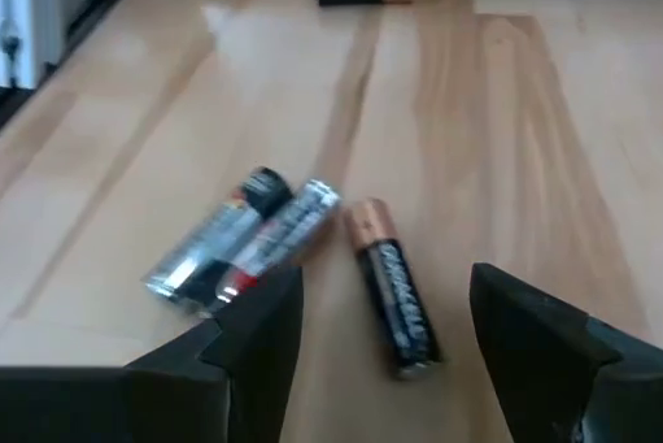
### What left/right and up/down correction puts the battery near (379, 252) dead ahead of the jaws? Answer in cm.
0.1 centimetres left, 0.5 centimetres up

